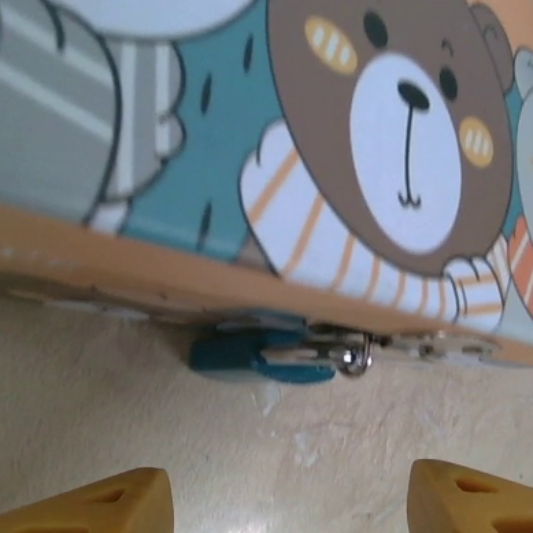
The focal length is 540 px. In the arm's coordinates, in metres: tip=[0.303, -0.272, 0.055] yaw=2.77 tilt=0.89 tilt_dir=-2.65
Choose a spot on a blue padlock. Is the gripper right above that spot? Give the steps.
Blue padlock: at (255, 354)
Where the gripper would land: (179, 461)
Offset right in the picture ≈ 0.003 m
Offset up in the picture ≈ 0.024 m
Picture right, in the arm's axes = (cos(yaw), sin(yaw)) = (cos(2.77), sin(2.77)) = (-0.932, 0.363)
Picture up, in the arm's axes = (-sin(yaw), cos(yaw)) = (-0.363, -0.932)
Move = offset right × picture right + offset up × picture up = 0.003 × (-0.932, 0.363) + 0.024 × (-0.363, -0.932) = (-0.012, -0.021) m
Goal = tip + move = (0.303, -0.272) + (-0.012, -0.021) = (0.291, -0.293) m
Length of the move = √((-0.012)² + (-0.021)²) = 0.024 m
Lined up (within 0.02 m)? 0.024 ≥ 0.02, so no
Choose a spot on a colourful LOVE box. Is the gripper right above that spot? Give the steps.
Colourful LOVE box: at (259, 117)
Where the gripper would land: (179, 461)
Offset right in the picture ≈ -0.032 m (measured in the arm's xy plane; from this camera angle, the point appears right of the landing spot)
Offset up in the picture ≈ 0.043 m
Picture right, in the arm's axes = (cos(yaw), sin(yaw)) = (cos(2.77), sin(2.77)) = (-0.932, 0.363)
Picture up, in the arm's axes = (-sin(yaw), cos(yaw)) = (-0.363, -0.932)
Move = offset right × picture right + offset up × picture up = -0.032 × (-0.932, 0.363) + 0.043 × (-0.363, -0.932) = (0.014, -0.052) m
Goal = tip + move = (0.303, -0.272) + (0.014, -0.052) = (0.317, -0.324) m
Length of the move = √(0.014² + (-0.052)²) = 0.054 m
Lined up (within 0.02 m)? 0.054 ≥ 0.02, so no
